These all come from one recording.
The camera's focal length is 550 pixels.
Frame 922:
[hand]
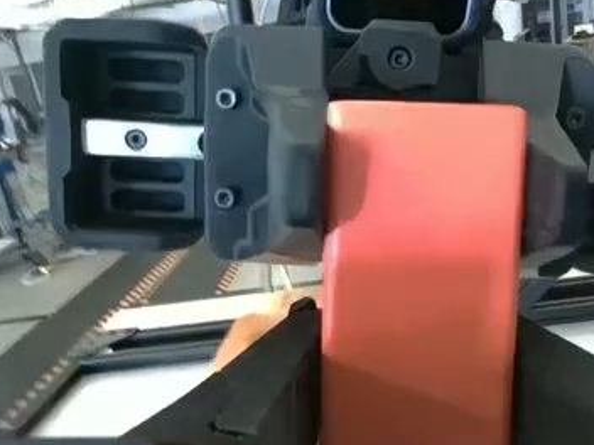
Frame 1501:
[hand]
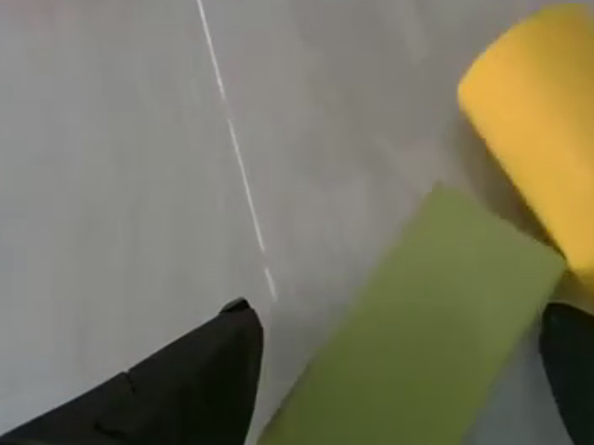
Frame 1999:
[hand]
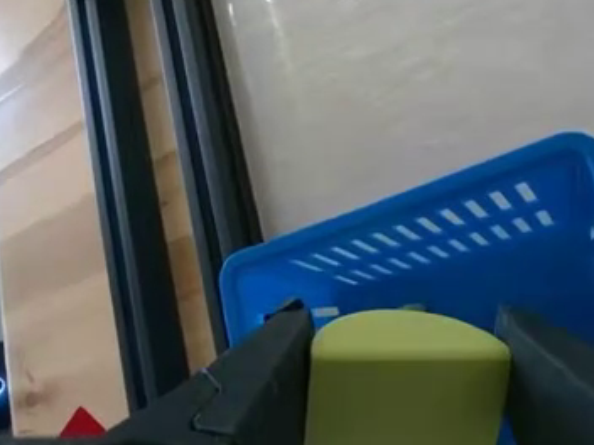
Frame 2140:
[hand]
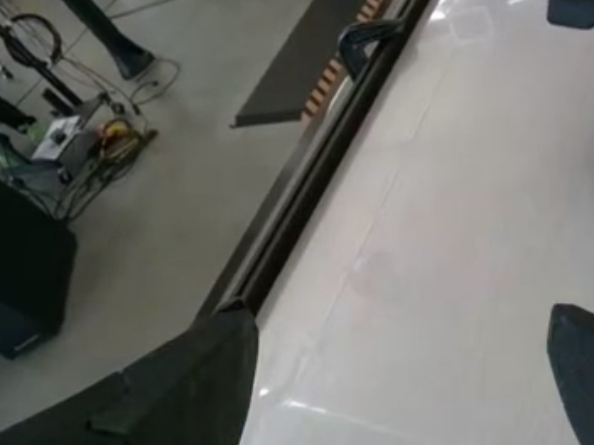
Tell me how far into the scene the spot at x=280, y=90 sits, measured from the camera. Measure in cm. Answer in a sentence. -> From where the picture was taken, the spot at x=280, y=90 is about 240.3 cm away.
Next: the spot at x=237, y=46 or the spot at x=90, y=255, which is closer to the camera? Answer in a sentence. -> Between the spot at x=237, y=46 and the spot at x=90, y=255, the lens is nearest to the spot at x=90, y=255.
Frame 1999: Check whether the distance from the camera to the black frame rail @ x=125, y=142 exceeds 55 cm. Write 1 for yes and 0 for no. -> 0
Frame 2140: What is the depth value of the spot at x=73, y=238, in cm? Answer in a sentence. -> The scene depth at the spot at x=73, y=238 is 260.0 cm.
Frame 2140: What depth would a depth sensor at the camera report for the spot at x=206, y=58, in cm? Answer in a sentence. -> Seen from the camera, the spot at x=206, y=58 lies at a depth of 310.3 cm.
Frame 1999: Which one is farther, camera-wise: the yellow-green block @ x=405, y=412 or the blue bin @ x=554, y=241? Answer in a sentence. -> Comparing how far the yellow-green block @ x=405, y=412 and the blue bin @ x=554, y=241 are from the camera, the farther is the blue bin.
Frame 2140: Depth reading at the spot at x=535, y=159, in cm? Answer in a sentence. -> From where the picture was taken, the spot at x=535, y=159 is about 39.0 cm away.
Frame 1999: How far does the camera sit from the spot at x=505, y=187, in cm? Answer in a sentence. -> The distance from the camera to the spot at x=505, y=187 is 13.3 cm.
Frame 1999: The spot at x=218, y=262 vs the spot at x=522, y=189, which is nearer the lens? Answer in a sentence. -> Of the spot at x=218, y=262 and the spot at x=522, y=189, the one in front from the camera's view is the spot at x=522, y=189.
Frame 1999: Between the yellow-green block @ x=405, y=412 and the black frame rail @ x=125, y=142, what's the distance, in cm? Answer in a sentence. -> As the crow flies, the yellow-green block @ x=405, y=412 to the black frame rail @ x=125, y=142 is 21.0 cm.
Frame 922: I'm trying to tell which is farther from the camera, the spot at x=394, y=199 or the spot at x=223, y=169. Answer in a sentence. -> Between the spot at x=394, y=199 and the spot at x=223, y=169, the greater distance from the camera belongs to the spot at x=223, y=169.
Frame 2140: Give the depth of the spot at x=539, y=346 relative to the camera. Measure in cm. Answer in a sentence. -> From where the picture was taken, the spot at x=539, y=346 is about 30.5 cm away.
